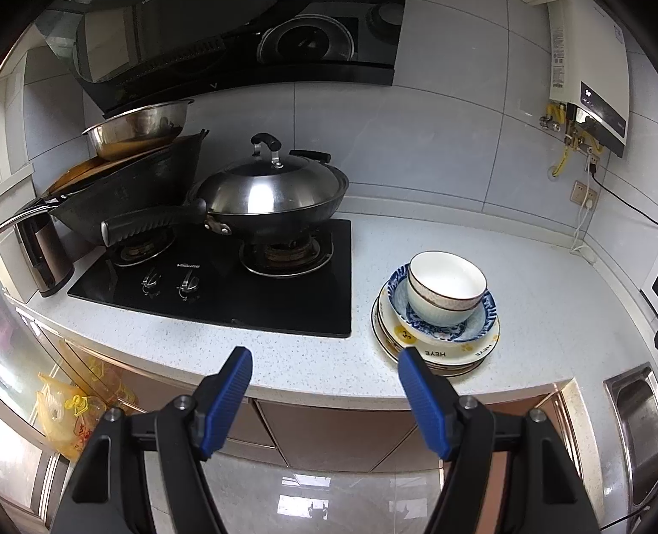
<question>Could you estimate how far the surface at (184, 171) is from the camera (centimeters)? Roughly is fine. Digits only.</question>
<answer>49</answer>
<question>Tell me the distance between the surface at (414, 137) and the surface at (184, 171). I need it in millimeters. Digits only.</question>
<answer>603</answer>
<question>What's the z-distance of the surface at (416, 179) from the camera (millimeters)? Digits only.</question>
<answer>723</answer>
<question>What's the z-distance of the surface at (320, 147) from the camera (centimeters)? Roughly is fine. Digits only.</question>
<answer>69</answer>
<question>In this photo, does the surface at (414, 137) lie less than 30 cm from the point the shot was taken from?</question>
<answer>no</answer>
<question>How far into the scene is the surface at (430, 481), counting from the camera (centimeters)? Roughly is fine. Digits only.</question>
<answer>77</answer>
